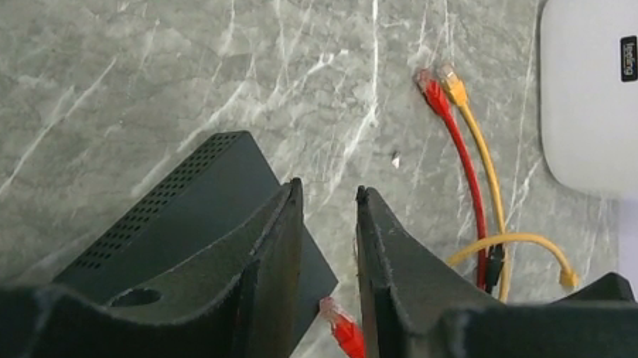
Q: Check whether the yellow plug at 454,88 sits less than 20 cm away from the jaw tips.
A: no
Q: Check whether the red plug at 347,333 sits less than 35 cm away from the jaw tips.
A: yes
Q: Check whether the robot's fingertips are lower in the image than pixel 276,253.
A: no
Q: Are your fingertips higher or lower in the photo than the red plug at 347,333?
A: higher
